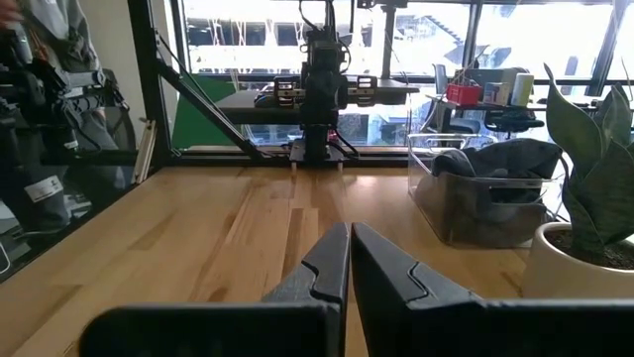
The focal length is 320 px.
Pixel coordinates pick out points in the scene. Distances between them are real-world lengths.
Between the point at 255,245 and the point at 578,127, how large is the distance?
38.0 cm

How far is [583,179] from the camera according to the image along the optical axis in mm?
289

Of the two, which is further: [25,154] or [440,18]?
[440,18]

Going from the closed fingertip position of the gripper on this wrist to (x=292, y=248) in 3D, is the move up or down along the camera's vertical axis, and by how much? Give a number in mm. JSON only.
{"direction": "down", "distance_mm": 74}

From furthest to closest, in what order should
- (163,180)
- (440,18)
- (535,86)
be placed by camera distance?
(440,18) > (535,86) > (163,180)

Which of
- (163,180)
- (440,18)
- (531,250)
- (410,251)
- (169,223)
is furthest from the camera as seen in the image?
(440,18)

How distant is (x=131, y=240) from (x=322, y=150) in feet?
1.43

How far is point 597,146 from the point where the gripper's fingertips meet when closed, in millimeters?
283

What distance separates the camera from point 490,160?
45.3cm

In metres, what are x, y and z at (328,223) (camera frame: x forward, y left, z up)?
(0.501, -0.010, -0.068)

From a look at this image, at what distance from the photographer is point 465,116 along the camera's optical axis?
2.99 metres

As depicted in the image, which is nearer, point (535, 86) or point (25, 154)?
point (25, 154)

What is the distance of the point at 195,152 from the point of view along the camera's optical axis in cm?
80.4

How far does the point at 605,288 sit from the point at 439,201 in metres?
0.20

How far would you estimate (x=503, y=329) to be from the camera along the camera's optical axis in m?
0.04

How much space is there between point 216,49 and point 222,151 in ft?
9.23

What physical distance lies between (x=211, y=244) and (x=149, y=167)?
0.40 m

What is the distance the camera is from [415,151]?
61.0 cm

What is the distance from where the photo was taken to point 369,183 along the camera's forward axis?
66.5 centimetres

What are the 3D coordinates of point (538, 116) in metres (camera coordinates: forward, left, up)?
(2.431, -1.650, 0.483)

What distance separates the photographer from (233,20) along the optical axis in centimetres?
312.5

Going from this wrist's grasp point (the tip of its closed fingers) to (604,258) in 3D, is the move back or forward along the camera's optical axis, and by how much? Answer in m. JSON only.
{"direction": "forward", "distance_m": 0.192}

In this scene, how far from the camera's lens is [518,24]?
318.2 cm

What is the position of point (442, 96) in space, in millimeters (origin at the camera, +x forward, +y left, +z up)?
(2581, -968, 669)

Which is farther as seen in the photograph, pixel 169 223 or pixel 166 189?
pixel 166 189

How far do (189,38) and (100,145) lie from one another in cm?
282.5

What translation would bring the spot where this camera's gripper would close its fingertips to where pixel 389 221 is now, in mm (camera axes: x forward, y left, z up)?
(402, -97, -48)
